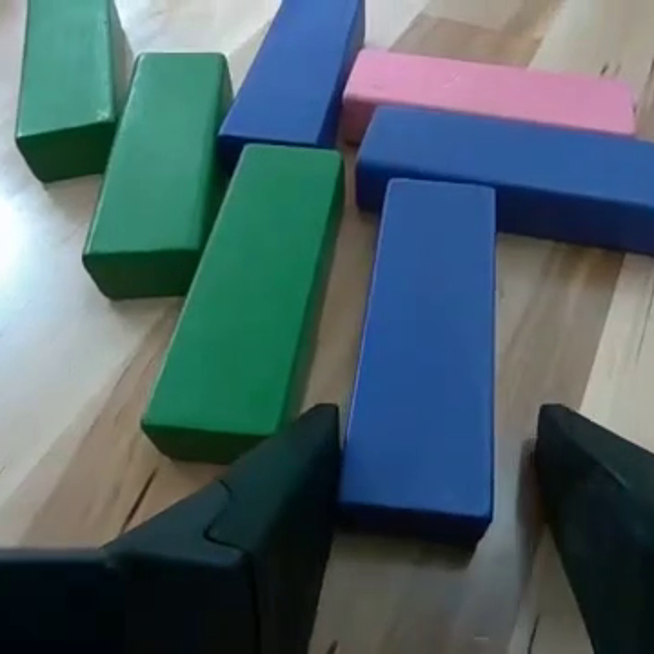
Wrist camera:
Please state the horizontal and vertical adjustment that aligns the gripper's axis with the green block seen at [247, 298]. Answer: 3.7 cm to the left; 2.3 cm up
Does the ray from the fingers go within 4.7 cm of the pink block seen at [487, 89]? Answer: No
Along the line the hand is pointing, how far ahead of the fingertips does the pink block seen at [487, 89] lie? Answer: Around 6.7 cm
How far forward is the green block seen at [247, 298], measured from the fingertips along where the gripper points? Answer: Around 1.0 cm
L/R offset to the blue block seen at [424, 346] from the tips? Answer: 0.4 cm to the left
